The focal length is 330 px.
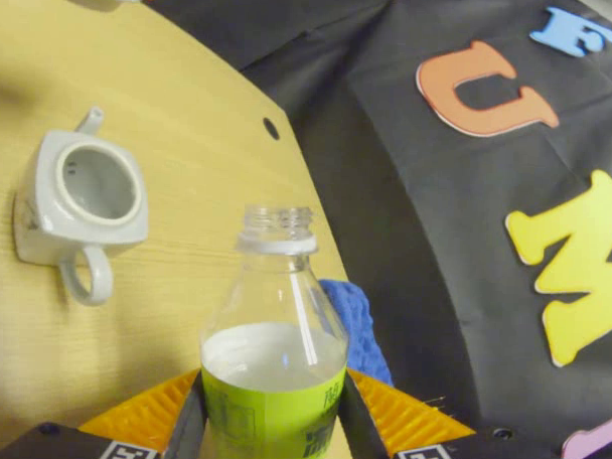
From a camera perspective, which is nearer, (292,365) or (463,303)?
(292,365)

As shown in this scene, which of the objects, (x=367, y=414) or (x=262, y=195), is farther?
(x=262, y=195)

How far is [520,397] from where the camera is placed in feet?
1.45

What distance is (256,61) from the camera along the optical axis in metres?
1.02

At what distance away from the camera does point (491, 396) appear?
47.3 cm

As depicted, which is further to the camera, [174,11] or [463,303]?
[174,11]

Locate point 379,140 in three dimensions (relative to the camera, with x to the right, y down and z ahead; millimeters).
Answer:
(186, -250, 752)

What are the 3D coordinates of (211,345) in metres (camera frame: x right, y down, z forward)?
(-0.034, 0.048, 0.106)

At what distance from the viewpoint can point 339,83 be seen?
859mm

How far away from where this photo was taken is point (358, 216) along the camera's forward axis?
71.9cm

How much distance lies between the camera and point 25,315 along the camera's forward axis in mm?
131

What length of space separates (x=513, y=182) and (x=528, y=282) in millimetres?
246

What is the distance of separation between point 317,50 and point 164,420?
1.17 metres

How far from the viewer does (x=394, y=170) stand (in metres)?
0.71

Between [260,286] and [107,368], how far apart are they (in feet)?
0.50

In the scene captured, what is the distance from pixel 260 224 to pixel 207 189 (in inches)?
12.22

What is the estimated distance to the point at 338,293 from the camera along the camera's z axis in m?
0.50
